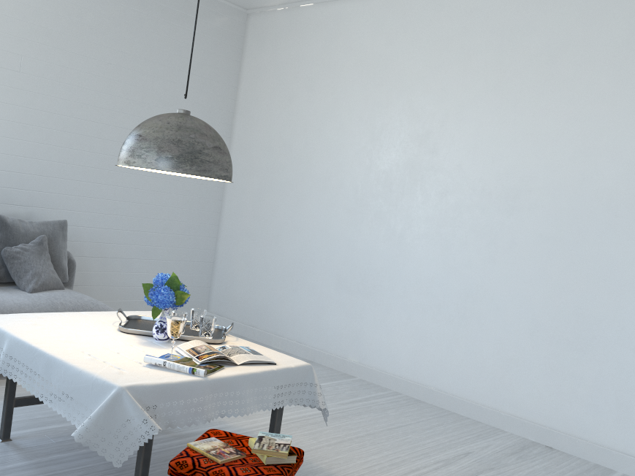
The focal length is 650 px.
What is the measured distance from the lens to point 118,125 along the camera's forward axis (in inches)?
256

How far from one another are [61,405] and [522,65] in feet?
13.9

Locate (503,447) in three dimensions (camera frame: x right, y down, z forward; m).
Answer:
(1.35, 1.51, 4.71)

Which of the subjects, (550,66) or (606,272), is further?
(550,66)

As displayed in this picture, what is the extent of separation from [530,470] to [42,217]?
15.4 feet

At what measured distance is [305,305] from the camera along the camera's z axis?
6631mm

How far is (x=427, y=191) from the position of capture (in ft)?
18.8

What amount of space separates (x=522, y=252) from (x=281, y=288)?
2677 millimetres

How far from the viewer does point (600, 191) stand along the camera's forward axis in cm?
477

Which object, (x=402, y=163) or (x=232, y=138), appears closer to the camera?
(x=402, y=163)

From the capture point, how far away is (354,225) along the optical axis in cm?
627

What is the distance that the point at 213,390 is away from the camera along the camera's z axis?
2.83 m

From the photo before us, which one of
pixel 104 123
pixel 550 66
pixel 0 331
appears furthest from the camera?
pixel 104 123

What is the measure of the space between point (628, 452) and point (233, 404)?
3.10 meters

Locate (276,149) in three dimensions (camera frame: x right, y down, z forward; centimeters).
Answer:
(-45, -97, 705)

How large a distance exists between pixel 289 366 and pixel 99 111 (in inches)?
163

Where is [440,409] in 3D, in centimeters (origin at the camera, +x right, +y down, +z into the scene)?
(103, 144, 545)

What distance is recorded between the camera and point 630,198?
182 inches

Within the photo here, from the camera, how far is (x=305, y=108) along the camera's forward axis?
6.80 meters

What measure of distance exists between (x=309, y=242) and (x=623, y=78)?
323cm

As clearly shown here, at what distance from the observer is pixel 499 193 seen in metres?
5.29

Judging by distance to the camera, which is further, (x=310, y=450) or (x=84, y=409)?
(x=310, y=450)

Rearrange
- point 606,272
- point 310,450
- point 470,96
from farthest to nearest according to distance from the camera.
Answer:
point 470,96 → point 606,272 → point 310,450
